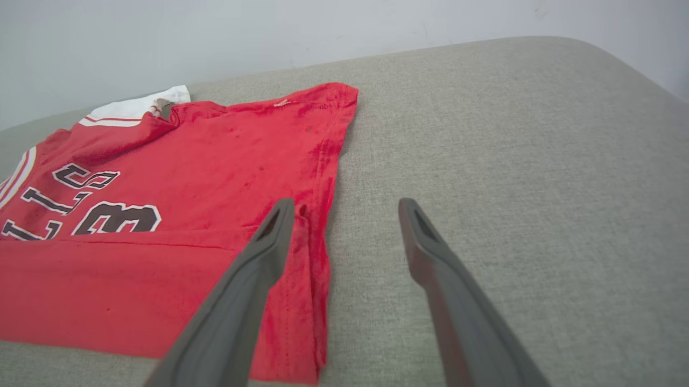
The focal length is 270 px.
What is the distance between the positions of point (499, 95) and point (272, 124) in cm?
22.4

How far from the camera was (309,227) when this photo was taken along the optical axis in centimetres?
16.6

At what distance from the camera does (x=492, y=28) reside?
488 mm

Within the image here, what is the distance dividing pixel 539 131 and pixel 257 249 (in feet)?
0.786

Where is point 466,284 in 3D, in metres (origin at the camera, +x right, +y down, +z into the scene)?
(0.033, 0.025, 0.069)

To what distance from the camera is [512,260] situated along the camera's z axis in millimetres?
150

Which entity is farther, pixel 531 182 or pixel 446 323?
pixel 531 182

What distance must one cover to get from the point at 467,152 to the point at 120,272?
0.873 ft

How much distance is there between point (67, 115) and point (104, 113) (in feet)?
0.617

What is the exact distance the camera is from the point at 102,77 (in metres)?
0.551

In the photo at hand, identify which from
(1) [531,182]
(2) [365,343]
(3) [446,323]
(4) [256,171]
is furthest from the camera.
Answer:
(4) [256,171]

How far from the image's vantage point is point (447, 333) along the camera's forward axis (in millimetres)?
64

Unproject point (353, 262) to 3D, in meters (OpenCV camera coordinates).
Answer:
(0.006, 0.044, 0.160)

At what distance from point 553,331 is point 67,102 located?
94.3 centimetres

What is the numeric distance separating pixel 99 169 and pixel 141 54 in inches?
15.71

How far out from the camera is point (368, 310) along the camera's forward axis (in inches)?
5.66

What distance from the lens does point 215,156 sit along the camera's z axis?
243mm

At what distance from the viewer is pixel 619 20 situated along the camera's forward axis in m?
0.463

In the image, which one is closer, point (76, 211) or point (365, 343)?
point (365, 343)

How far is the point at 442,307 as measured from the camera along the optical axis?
68 mm

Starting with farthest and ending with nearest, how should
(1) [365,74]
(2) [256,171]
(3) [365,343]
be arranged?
(1) [365,74], (2) [256,171], (3) [365,343]

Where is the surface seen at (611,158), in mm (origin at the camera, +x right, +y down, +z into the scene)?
(199, -23, 187)
